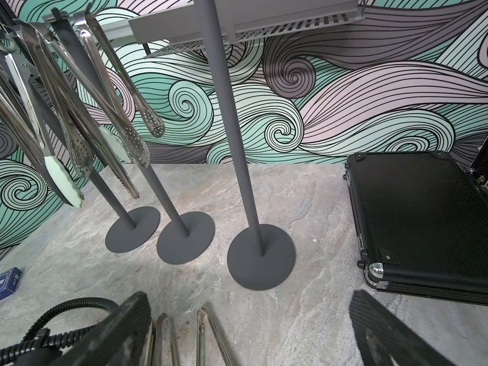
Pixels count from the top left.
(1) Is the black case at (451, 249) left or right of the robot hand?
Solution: Right
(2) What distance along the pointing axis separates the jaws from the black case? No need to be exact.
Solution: Approximately 0.19 m
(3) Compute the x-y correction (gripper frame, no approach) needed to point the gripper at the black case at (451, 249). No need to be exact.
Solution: 0.32 m to the right, 0.14 m down
